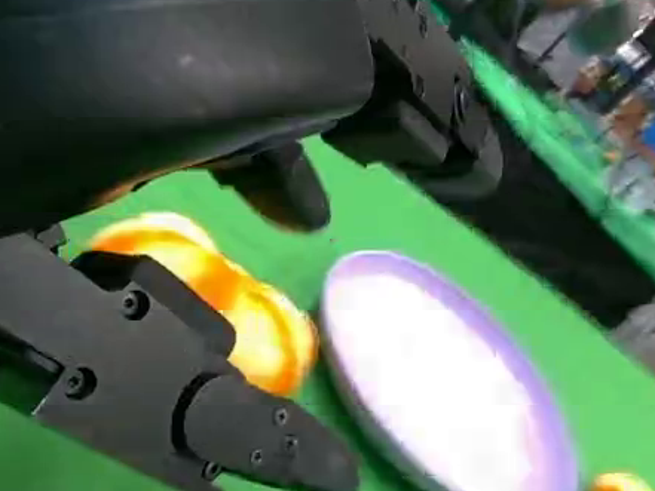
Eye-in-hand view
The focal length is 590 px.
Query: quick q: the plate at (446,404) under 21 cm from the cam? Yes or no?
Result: no
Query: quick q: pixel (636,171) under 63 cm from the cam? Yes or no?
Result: no
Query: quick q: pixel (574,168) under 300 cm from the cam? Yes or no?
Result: yes
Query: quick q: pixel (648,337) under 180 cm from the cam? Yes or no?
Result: yes
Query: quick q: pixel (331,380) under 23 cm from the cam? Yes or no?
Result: no
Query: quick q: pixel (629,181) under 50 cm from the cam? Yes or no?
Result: no
